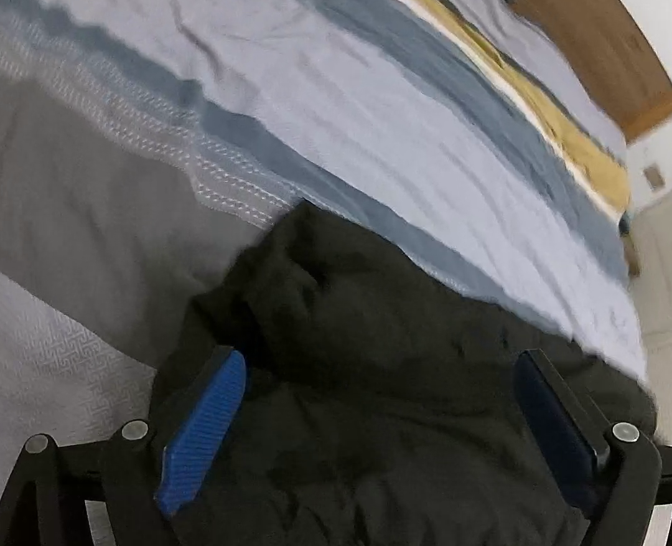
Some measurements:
(1) Which of pixel (317, 133) and pixel (613, 9) is the camera farther from?
Solution: Pixel (613, 9)
(2) Distance of pixel (88, 150) from the lens? A rough figure will do. Don't use digits.
Solution: Twenty-five centimetres
(3) Check if pixel (172, 111) is closer to camera than pixel (643, 337).
Solution: Yes
(4) How much distance separates the camera from pixel (590, 22)? A rough figure will do. Don't use digits.
Solution: Ninety-four centimetres
(5) For this image, determine the depth of pixel (286, 41). A rough figure will do. Don't use digits.
Solution: Forty-three centimetres
(6) How far is pixel (613, 9) from pixel (172, 111)? A rough figure will do. Don't use digits.
Solution: One hundred forty-eight centimetres
